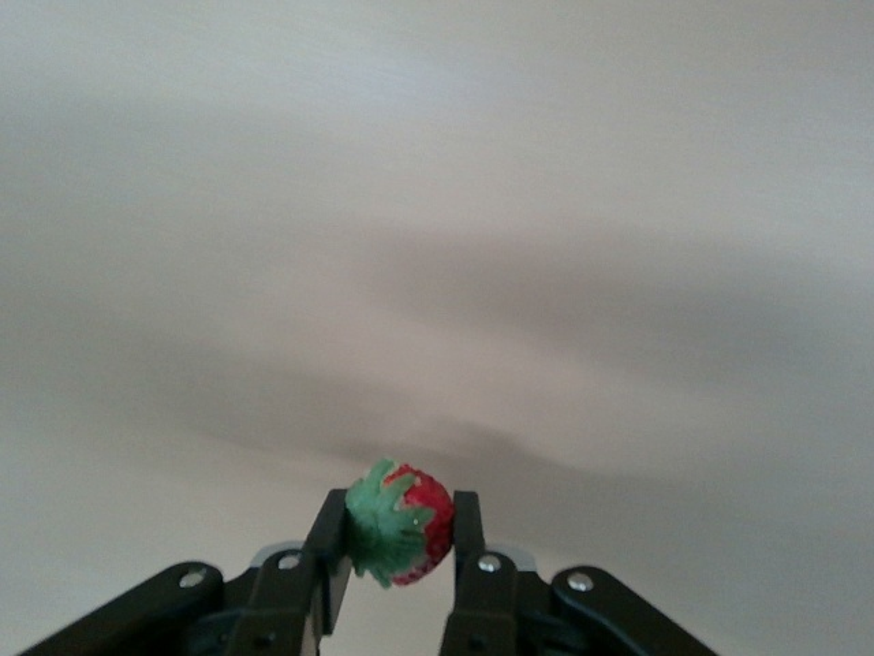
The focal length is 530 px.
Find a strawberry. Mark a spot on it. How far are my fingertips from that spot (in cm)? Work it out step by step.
Where the fingertips would meet: at (405, 522), depth ≈ 16.4 cm
Strawberry: at (399, 539), depth ≈ 13.3 cm
Ahead = object depth − fingertip depth = 13.3 − 16.4 = -3.1 cm
Right of the fingertips ≈ 0.0 cm
Down from the fingertips ≈ -0.7 cm
Distance = √(ahead² + right² + down²) = √((-3.1)² + 0.0² + (-0.7)²) = 3.2 cm
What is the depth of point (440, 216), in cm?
17.1
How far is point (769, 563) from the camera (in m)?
0.20
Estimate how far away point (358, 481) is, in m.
0.15
